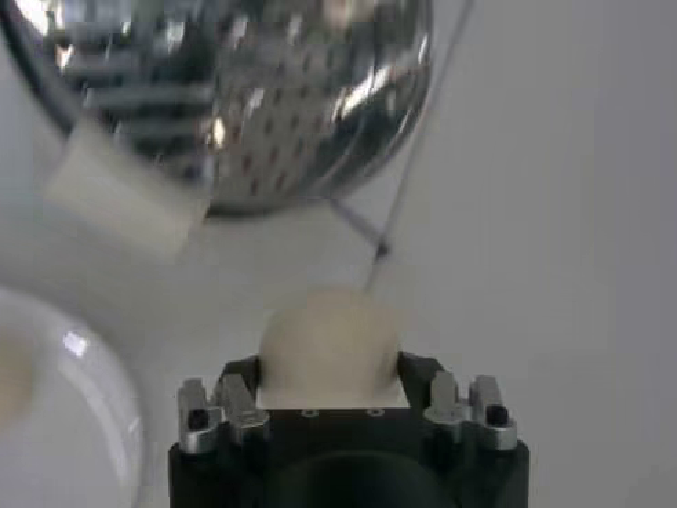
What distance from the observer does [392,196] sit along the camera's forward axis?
617 mm

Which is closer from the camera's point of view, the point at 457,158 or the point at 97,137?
the point at 97,137

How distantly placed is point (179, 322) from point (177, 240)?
21.2 centimetres

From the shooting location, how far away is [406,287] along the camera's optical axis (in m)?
0.583

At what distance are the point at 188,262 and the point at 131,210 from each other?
0.216 meters

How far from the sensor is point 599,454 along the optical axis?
689 mm

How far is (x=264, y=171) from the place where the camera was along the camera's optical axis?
0.355 metres

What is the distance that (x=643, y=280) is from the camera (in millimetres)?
732

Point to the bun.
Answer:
(331, 345)

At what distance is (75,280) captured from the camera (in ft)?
1.338

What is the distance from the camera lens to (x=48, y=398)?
387 mm

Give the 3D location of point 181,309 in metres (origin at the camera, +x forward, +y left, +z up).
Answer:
(0.461, 0.164, -0.058)

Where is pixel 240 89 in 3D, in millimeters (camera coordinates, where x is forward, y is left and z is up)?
(344, 75, 126)

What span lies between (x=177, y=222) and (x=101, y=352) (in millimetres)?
202

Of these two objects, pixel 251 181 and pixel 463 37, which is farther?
pixel 463 37

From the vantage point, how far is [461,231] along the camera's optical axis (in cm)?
60.8

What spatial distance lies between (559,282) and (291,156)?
455mm

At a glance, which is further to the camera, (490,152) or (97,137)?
(490,152)
